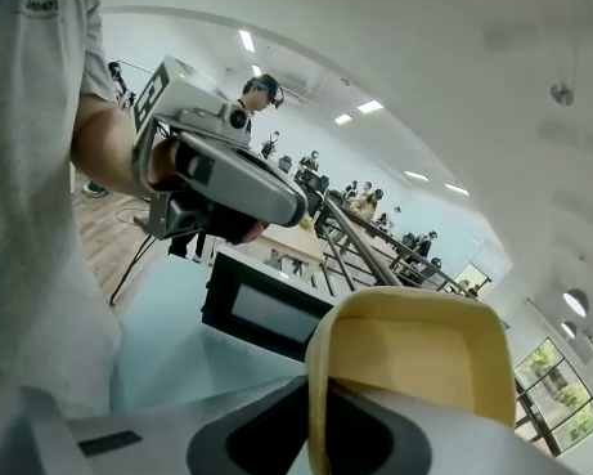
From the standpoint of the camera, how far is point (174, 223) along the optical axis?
18.6 cm

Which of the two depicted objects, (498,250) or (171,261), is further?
(498,250)

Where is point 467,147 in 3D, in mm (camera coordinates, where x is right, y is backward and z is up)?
(1973, -1793, 1188)

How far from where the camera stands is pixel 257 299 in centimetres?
44.7

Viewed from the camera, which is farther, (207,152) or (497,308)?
(497,308)

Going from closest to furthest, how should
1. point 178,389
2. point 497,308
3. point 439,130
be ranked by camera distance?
point 178,389, point 439,130, point 497,308

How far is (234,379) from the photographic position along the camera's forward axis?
1.273ft

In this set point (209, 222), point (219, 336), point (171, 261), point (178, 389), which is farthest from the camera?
point (171, 261)

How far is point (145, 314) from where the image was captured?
1.411 feet

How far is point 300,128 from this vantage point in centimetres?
575.5

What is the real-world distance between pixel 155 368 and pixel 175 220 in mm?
388

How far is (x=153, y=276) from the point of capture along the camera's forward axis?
0.548 m

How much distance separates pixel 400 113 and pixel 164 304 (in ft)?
7.823

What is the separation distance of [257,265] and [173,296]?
0.324 m

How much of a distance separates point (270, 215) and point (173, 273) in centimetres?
61.7

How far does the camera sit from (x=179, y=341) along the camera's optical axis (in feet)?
1.357

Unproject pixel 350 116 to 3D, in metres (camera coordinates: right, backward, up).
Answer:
(1.296, -4.656, 3.150)

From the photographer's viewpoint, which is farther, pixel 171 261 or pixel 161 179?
pixel 171 261

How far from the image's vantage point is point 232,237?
0.208 metres

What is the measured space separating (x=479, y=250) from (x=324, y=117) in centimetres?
557.9

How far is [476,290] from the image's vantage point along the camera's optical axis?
3.498 metres

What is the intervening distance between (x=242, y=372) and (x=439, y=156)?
2.720m

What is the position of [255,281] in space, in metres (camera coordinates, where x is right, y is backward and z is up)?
(-0.093, -0.423, -0.095)
